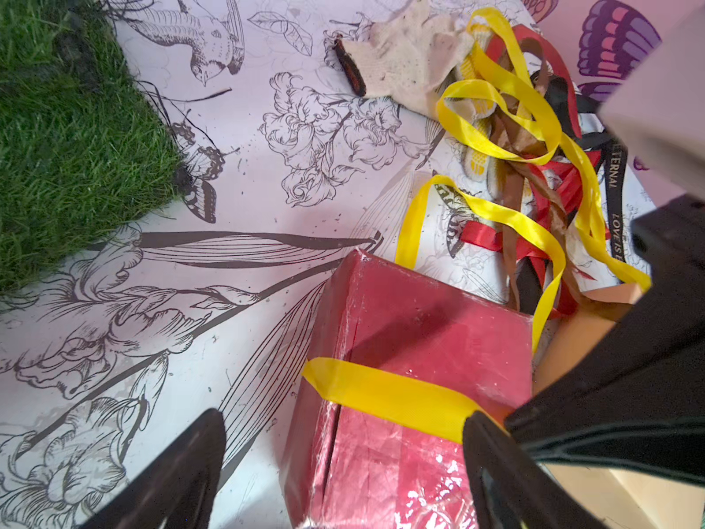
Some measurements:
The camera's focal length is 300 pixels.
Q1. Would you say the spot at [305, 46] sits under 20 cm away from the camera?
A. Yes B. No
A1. B

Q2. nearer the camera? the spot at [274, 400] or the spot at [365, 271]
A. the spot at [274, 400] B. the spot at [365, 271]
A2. B

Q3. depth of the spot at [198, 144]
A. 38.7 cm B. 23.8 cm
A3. B

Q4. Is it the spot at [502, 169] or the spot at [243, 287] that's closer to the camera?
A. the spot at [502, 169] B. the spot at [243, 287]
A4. B

